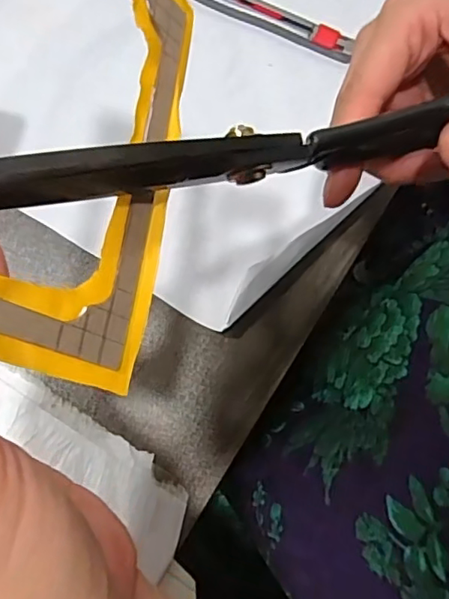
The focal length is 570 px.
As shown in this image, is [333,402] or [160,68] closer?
[160,68]

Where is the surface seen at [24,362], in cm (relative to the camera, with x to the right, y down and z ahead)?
(-5.5, 1.7, 15.0)

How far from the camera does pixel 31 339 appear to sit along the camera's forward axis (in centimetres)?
15.2

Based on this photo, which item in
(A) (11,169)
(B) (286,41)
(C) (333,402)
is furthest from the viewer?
(B) (286,41)

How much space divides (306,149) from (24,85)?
239mm

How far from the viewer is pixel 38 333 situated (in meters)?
0.154

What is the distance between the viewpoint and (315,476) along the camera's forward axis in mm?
278

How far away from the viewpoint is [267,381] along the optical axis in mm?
356

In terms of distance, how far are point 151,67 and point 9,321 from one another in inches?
4.12

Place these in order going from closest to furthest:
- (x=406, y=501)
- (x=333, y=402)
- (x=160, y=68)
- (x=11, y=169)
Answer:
(x=11, y=169) < (x=160, y=68) < (x=406, y=501) < (x=333, y=402)

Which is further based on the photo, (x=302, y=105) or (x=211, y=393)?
(x=302, y=105)

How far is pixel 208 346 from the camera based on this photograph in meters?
0.352

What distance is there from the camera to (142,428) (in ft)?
1.107

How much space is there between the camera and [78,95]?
364 millimetres

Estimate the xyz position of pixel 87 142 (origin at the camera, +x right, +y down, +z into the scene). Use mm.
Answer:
(-93, -105, 368)

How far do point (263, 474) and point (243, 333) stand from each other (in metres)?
0.084

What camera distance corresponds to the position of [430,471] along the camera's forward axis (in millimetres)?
224

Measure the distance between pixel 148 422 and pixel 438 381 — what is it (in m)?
0.162

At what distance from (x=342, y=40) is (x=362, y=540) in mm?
311

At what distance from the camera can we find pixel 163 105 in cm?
19.6

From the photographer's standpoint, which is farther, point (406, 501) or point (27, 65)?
point (27, 65)

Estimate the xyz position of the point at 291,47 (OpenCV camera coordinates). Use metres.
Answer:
(0.044, -0.174, 0.400)

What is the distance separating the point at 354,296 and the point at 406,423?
0.140 m
